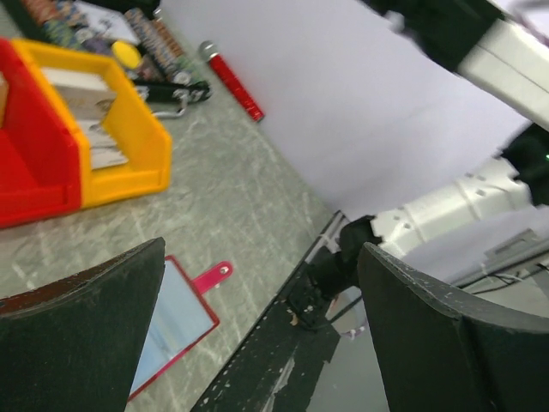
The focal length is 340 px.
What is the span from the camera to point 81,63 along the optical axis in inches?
15.76

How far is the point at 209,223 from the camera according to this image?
0.498m

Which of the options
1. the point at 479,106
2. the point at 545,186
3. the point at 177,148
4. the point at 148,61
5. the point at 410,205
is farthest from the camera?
the point at 479,106

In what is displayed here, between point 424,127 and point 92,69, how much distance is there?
23.90 inches

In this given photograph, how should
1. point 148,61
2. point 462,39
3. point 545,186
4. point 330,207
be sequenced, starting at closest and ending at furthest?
point 462,39 → point 545,186 → point 148,61 → point 330,207

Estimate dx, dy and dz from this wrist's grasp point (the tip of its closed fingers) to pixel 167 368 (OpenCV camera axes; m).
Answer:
(-0.100, 0.144, 0.186)

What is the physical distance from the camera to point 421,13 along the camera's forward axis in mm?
273

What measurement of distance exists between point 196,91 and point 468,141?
545 mm

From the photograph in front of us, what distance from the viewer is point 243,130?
2.422 feet

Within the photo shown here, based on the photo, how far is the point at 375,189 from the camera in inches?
30.72

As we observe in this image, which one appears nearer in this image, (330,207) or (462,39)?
(462,39)

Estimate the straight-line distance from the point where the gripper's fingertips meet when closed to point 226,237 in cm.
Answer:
36.2

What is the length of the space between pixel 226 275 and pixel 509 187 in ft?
1.205

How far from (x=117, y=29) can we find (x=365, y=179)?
581 mm

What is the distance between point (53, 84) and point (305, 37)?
1.763ft

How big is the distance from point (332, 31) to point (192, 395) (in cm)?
70.4

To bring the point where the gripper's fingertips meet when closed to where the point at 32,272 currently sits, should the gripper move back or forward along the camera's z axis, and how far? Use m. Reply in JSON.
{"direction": "forward", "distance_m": 0.152}

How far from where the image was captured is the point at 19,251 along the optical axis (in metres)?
0.304

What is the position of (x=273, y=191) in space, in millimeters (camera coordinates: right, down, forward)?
(0, -33, 676)

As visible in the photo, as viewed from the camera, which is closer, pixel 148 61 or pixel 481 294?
pixel 148 61

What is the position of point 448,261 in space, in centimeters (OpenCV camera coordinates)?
(40.6, 12.3, 77.4)

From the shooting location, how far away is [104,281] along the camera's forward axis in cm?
9.6

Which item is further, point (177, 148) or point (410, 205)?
point (177, 148)

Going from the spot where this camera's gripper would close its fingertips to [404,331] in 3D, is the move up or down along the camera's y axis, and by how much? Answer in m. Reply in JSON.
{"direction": "down", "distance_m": 0.018}

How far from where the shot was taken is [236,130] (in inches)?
28.21

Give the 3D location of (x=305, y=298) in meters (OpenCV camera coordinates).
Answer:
(0.052, 0.143, 0.535)

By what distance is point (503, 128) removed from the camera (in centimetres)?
63.6
